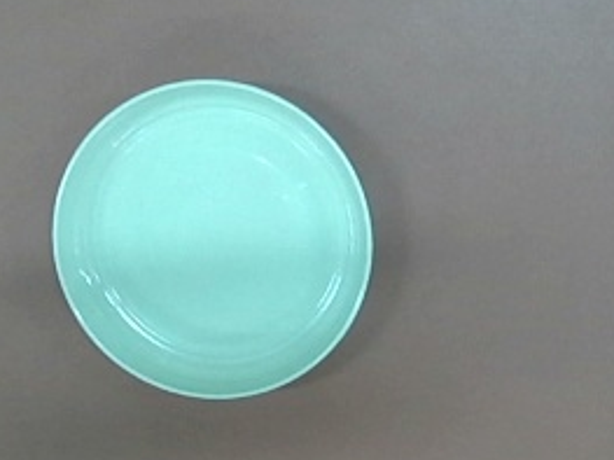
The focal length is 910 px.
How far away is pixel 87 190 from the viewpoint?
1.892 feet

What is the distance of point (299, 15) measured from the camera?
0.564m

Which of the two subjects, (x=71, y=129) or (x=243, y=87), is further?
(x=71, y=129)

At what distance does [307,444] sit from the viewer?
1.964ft

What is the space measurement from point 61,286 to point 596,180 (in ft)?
1.112

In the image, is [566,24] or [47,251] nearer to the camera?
[566,24]

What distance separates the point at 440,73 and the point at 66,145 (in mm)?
240

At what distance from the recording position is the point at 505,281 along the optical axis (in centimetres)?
57.0

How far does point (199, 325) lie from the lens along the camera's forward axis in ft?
1.942

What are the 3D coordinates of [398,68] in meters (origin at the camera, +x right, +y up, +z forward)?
(0.057, 0.098, 0.561)

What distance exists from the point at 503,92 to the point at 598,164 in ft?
0.245

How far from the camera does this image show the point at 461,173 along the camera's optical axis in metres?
0.565

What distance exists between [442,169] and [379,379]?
14.2 centimetres

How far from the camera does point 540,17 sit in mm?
548

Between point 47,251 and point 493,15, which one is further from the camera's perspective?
point 47,251

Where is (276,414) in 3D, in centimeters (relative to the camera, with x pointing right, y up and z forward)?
(-2.0, -12.3, 59.8)

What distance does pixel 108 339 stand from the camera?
58.3 cm

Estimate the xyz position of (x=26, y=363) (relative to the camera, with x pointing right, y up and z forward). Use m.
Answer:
(-0.187, -0.090, 0.613)

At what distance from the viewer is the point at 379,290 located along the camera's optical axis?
0.580 meters

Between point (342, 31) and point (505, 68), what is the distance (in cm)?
10.2

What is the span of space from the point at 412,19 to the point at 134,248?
0.226m
